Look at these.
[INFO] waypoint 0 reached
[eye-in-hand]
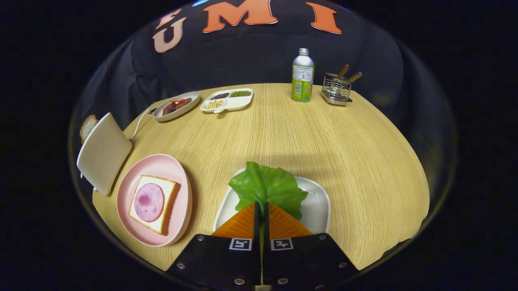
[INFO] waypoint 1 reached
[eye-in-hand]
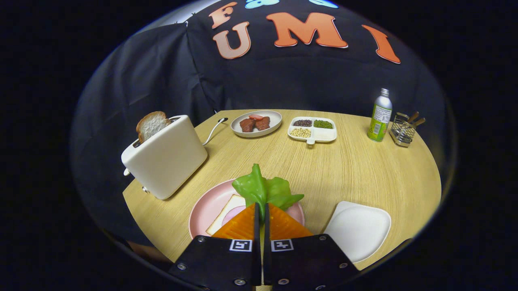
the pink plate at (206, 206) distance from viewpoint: 221 millimetres
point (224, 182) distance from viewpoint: 258 millimetres
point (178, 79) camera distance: 722 millimetres
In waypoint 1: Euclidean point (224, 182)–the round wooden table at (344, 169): 270 millimetres
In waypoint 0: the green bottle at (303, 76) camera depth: 281 millimetres
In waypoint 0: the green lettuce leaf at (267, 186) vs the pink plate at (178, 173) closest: The green lettuce leaf
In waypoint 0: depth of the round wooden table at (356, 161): 201 millimetres
